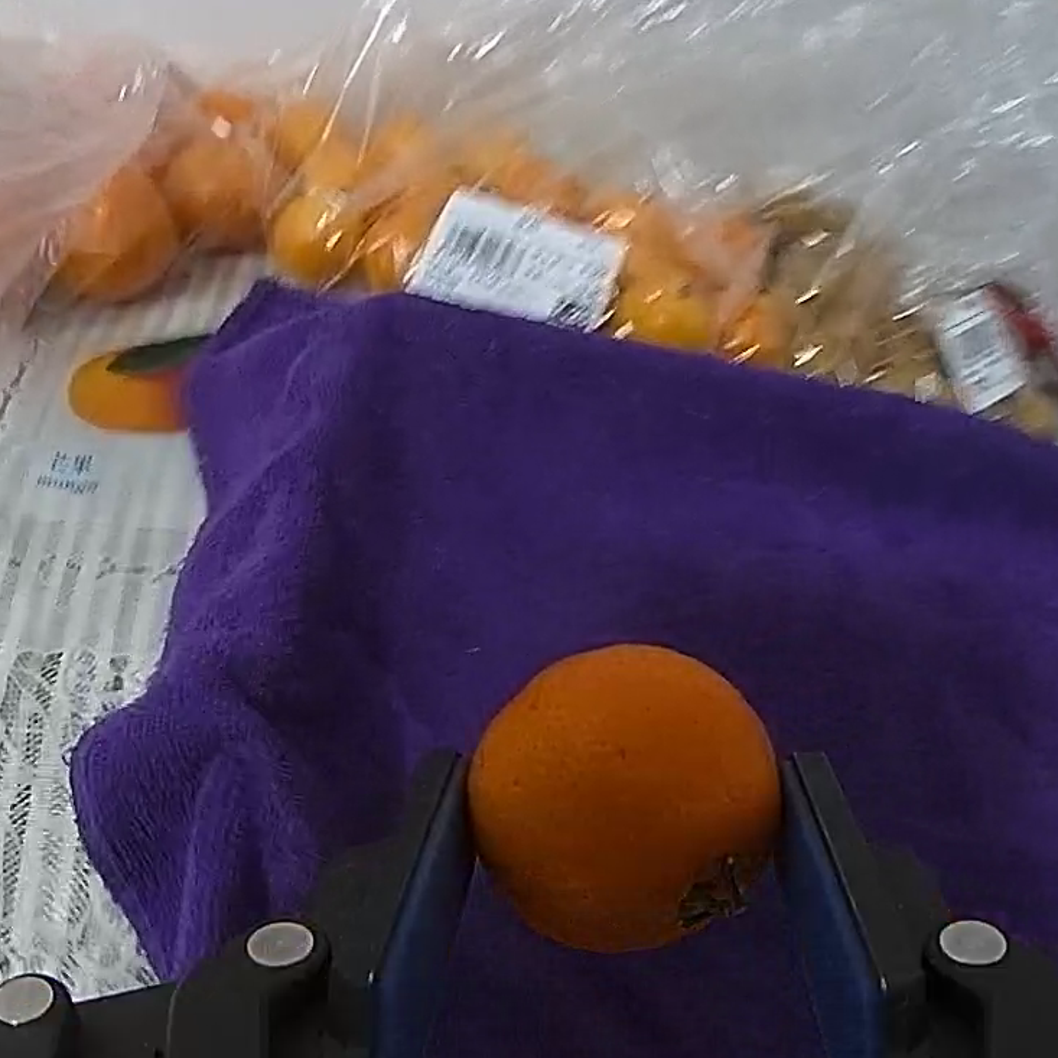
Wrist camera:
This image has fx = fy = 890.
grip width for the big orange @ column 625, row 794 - 4.0 centimetres.
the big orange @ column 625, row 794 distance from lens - 10.2 centimetres.
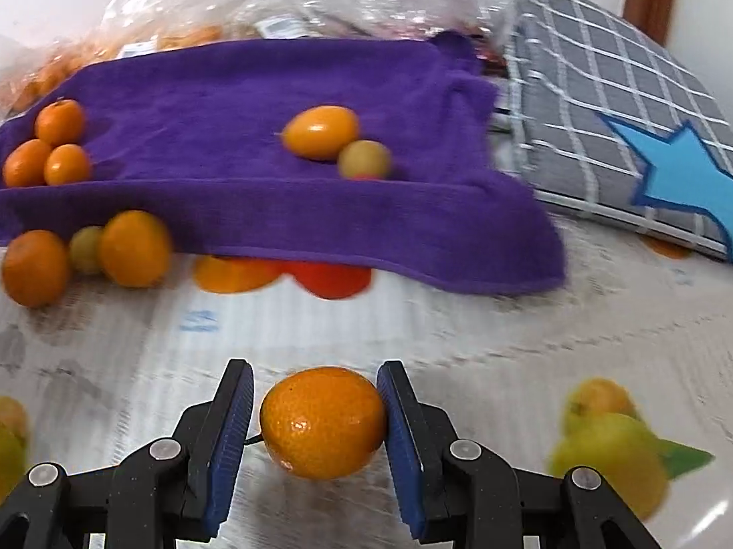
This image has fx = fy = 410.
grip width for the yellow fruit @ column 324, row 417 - 3.1 centimetres.
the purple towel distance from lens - 25.9 centimetres.
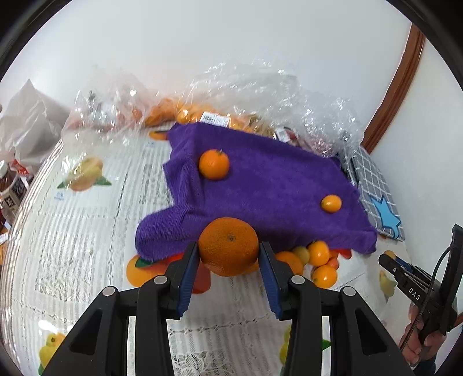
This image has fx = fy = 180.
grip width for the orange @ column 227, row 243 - 3.8 centimetres.
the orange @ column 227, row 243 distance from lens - 10.6 centimetres.
